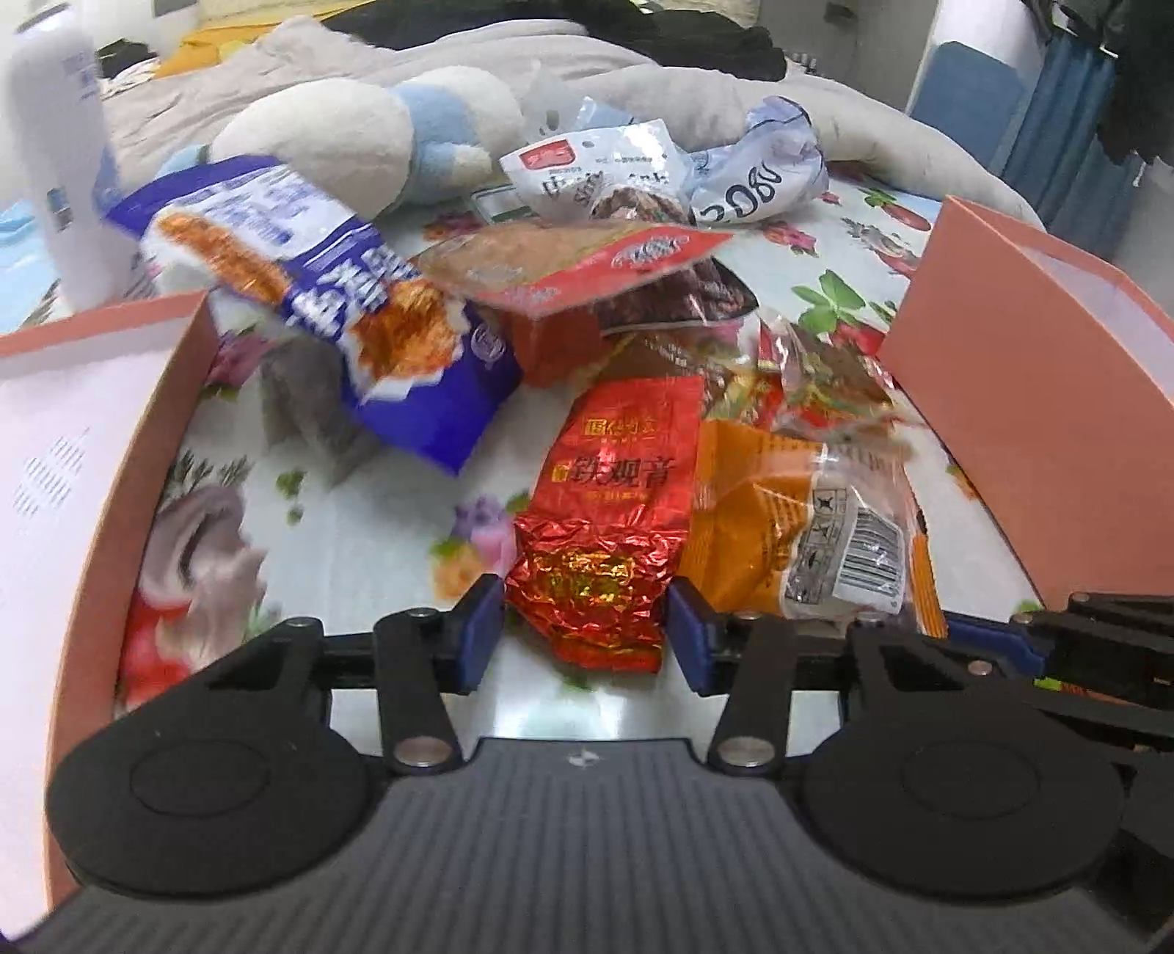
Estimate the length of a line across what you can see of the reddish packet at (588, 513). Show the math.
Physical span ~ 5.0 cm
Opposite edges: (530, 505), (687, 529)
Apparent span = sqrt((687 - 530)**2 + (529 - 505)**2) = 159 px
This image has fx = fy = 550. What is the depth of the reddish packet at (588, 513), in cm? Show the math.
Depth = focal length * physical span / apparent span = 550 * 5.0 / 159 = 17.3 cm
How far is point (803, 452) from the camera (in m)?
0.174
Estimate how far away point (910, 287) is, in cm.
27.2
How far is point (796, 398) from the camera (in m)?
0.247
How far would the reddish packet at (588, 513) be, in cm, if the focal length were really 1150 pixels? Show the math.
Depth = focal length * physical span / apparent span = 1150 * 5.0 / 159 = 36.2 cm
